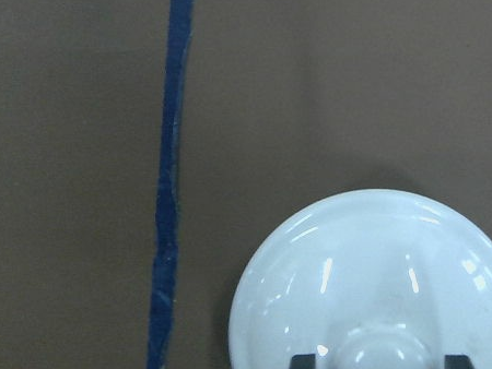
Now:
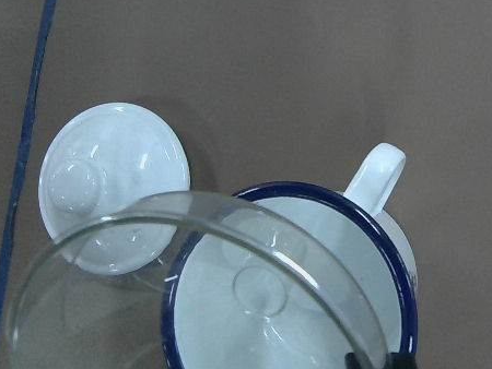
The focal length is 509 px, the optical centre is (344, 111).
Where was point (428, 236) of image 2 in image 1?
out of view
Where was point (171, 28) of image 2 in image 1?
[424, 48]
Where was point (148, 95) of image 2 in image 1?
[397, 161]
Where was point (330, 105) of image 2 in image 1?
out of view
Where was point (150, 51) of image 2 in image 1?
[391, 87]
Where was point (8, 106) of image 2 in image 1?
[120, 193]
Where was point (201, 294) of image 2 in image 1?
out of view
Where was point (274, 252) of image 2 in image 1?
out of view
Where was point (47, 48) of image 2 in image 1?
[189, 86]
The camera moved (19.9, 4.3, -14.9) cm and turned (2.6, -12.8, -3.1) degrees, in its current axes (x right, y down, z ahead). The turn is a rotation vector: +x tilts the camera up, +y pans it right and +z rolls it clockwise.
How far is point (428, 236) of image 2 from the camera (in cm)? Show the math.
In image 1: out of view, so can't triangulate
Depth by eye ≈ 29.6 cm
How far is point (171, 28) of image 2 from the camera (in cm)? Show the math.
In image 1: (424, 48)
Lens distortion: small
Without the rotation = (424, 48) rotated by (-2.6, 12.8, 3.1) degrees = (549, 76)
Shift in x = 549 − 171 = 378 px
Pixels from centre = 549 − 344 = 205 px
Depth = (focal length × move right − pixels from centre × move ahead) / shift = (509 × 19.9 − 205 × (-14.9)) / 378 = (10129.1 − (-3054.5)) / 378 = 13183.6 / 378 = 34.9 cm
